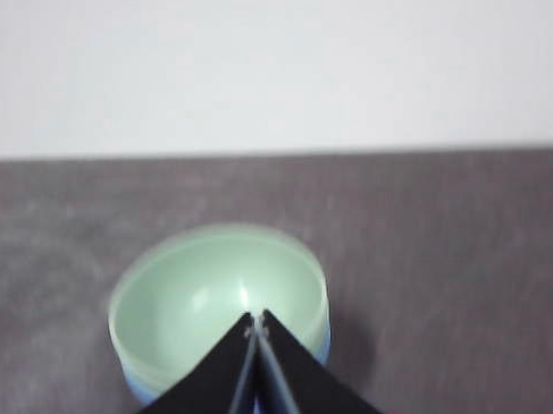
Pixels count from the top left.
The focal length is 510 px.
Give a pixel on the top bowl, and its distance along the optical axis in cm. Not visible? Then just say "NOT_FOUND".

<202, 296>, 38 centimetres

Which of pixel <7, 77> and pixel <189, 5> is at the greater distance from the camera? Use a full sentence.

Looking at pixel <7, 77> and pixel <189, 5>, the one further back is pixel <7, 77>.

